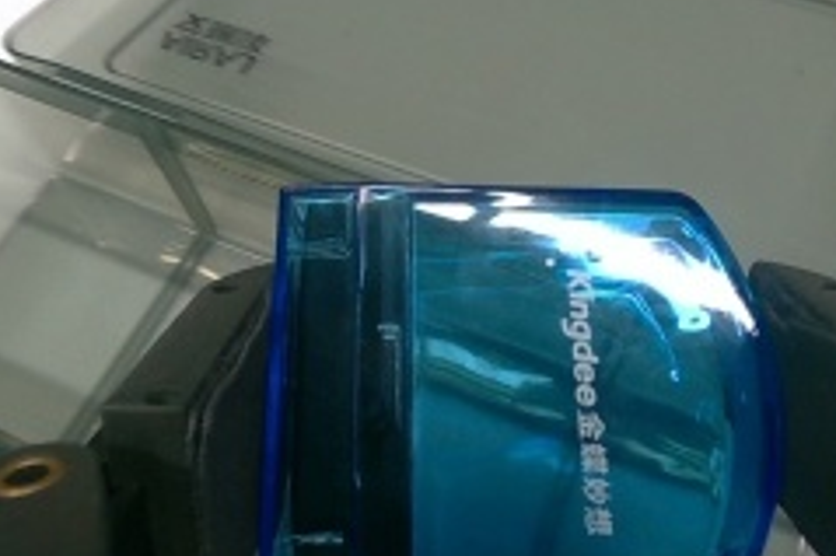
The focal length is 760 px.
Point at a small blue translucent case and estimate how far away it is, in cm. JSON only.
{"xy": [522, 417], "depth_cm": 7.6}
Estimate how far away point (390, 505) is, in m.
0.072
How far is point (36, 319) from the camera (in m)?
0.172
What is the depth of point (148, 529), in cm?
6.5
